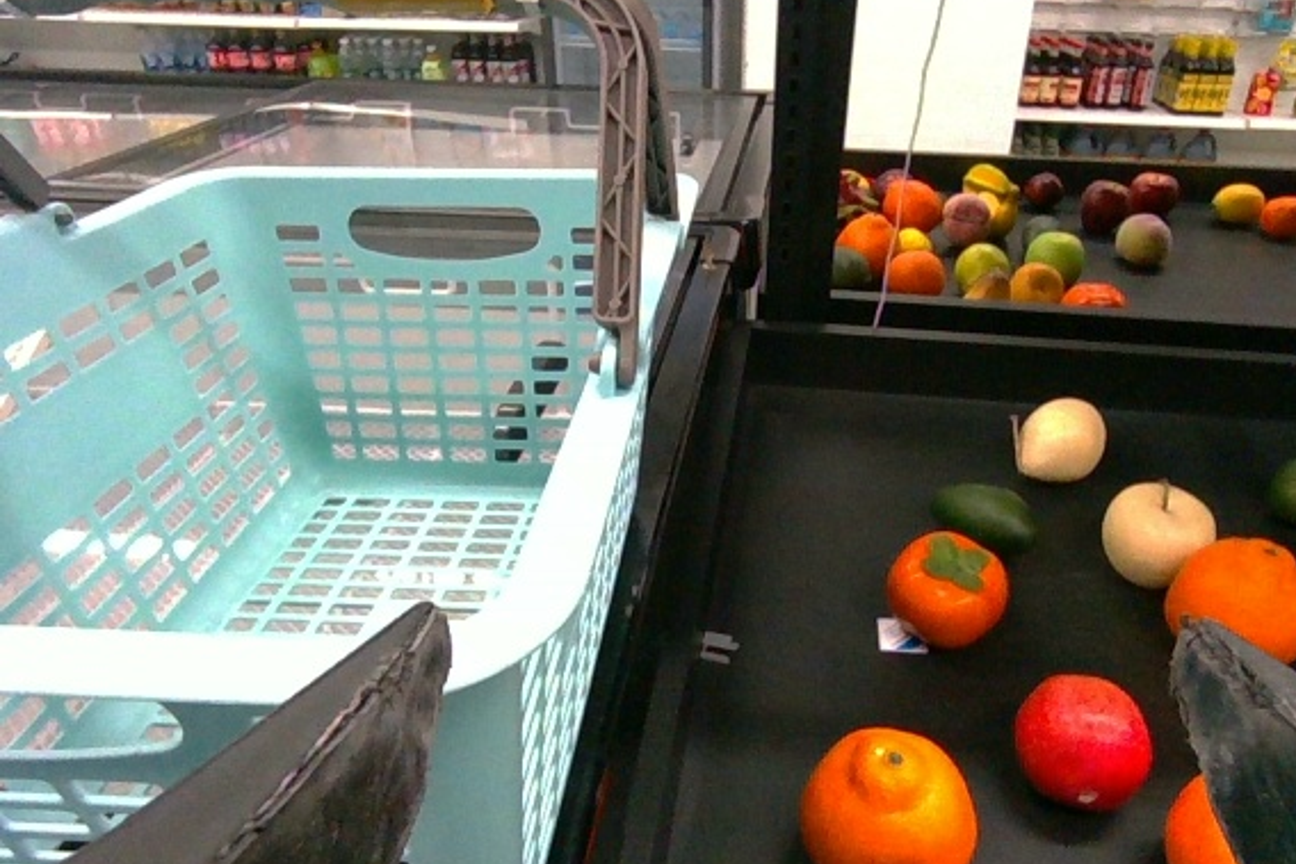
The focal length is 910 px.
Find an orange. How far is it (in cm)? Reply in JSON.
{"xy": [891, 821], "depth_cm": 46.4}
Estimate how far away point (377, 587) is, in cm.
48.0
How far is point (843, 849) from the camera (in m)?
0.471
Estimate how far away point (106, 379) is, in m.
0.387
